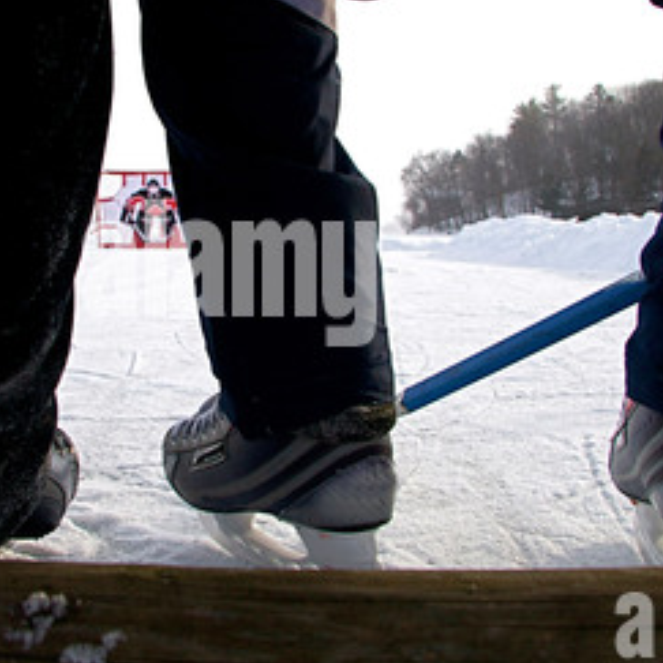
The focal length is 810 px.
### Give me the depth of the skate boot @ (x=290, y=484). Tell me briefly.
Roughly 928 millimetres.

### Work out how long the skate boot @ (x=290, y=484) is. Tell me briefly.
I'd say 262 millimetres.

